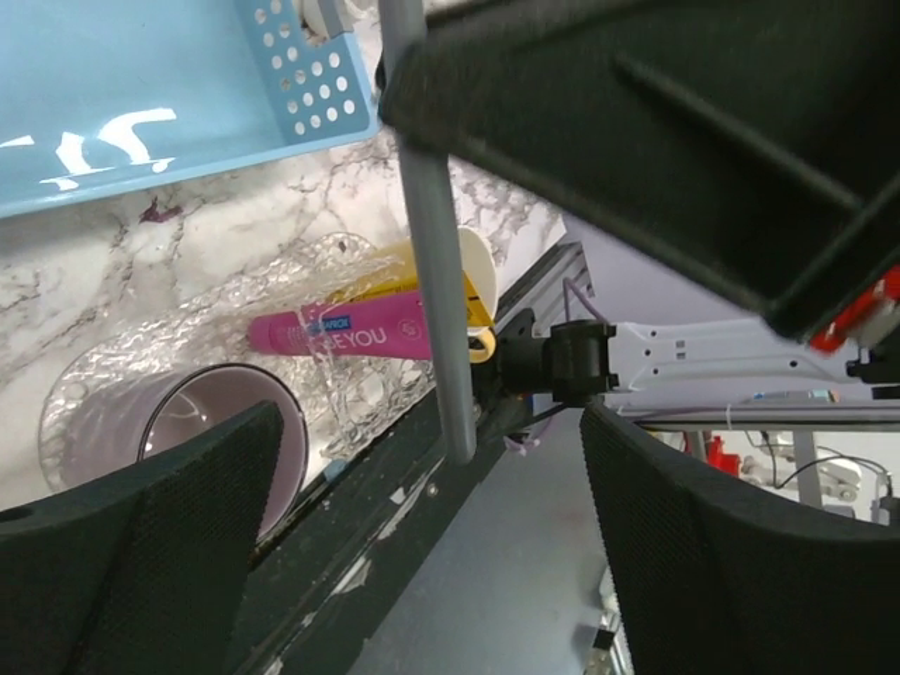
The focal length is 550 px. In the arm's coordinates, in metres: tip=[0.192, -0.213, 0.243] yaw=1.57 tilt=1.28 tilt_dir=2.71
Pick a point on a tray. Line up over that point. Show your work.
Tray: pixel (130, 97)
Going straight down, the gripper lands at: (77, 430)
Error right in the image ≈ 0.002 m
Error up in the image ≈ 0.189 m
Image right, in the arm's axes = (cos(yaw), sin(yaw)) = (cos(1.57), sin(1.57)) = (0.001, 1.000)
Image up, in the arm's axes = (-sin(yaw), cos(yaw)) = (-1.000, 0.001)
Move = error right × image right + error up × image up = 0.002 × (0.001, 1.000) + 0.189 × (-1.000, 0.001) = (-0.189, 0.002) m
Goal = tip + move = (0.192, -0.213) + (-0.189, 0.002) = (0.003, -0.211) m
Distance to move = √((-0.189)² + 0.002²) = 0.189 m
Lined up to begin with (within 0.02 m)? 0.189 ≥ 0.02, so no
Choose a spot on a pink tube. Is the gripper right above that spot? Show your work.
Pink tube: pixel (383, 326)
Going straight down, the gripper lands at: (77, 430)
Error right in the image ≈ 0.099 m
Error up in the image ≈ 0.056 m
Image right, in the arm's axes = (cos(yaw), sin(yaw)) = (cos(1.57), sin(1.57)) = (0.001, 1.000)
Image up, in the arm's axes = (-sin(yaw), cos(yaw)) = (-1.000, 0.001)
Move = error right × image right + error up × image up = 0.099 × (0.001, 1.000) + 0.056 × (-1.000, 0.001) = (-0.056, 0.099) m
Goal = tip + move = (0.192, -0.213) + (-0.056, 0.099) = (0.136, -0.114) m
Distance to move = √((-0.056)² + 0.099²) = 0.114 m
Lined up (within 0.02 m)? 0.114 ≥ 0.02, so no
